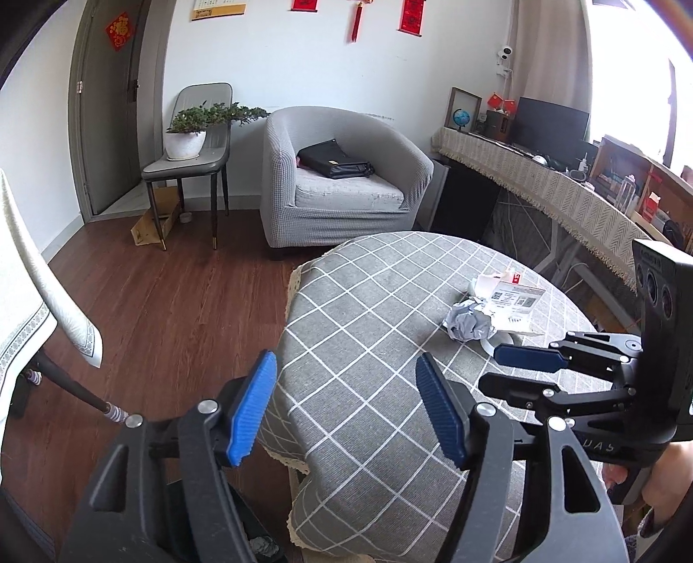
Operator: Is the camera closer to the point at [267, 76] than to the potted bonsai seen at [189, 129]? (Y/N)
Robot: N
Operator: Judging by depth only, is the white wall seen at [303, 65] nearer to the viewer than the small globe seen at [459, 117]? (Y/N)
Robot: Y
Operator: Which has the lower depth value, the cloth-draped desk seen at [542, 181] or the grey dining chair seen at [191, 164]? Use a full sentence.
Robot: Comparing the cloth-draped desk seen at [542, 181] with the grey dining chair seen at [191, 164], the nearer to the camera is the cloth-draped desk.
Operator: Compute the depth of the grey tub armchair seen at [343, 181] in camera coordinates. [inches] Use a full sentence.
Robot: Looking through the camera, the grey tub armchair seen at [343, 181] is about 42.6 in away.
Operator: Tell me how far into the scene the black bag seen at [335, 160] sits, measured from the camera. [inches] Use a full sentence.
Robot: The distance from the camera to the black bag seen at [335, 160] comes out to 45.6 in.
